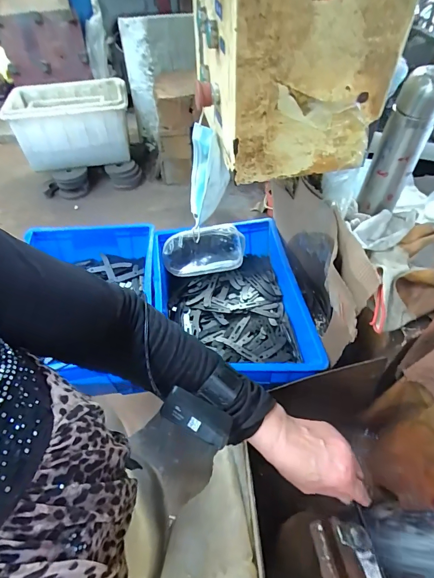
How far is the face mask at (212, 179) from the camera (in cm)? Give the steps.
Endpoints: (202, 117), (197, 242)
Physical span ≈ 21.3 cm
Apparent span = √((202 − 197)² + (242 − 117)²) = 125 px
Focal length ≈ 340 px
Distance from the camera = focal length × physical span / apparent span = 340 × 21.3 / 125 = 57.9 cm
